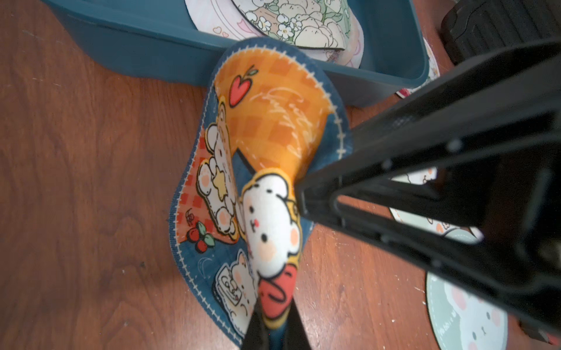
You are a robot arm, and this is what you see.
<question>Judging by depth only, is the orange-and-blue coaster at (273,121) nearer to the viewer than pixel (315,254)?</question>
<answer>yes</answer>
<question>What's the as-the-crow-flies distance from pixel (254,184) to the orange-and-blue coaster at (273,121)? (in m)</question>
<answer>The distance is about 0.024 m.</answer>
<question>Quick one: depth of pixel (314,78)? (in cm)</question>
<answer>It's about 8.0 cm away.</answer>
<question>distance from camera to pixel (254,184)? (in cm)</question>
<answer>Roughly 6.8 cm.</answer>
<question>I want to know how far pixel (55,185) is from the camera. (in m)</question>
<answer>Estimated at 0.135 m.</answer>
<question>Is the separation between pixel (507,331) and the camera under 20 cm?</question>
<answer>no</answer>
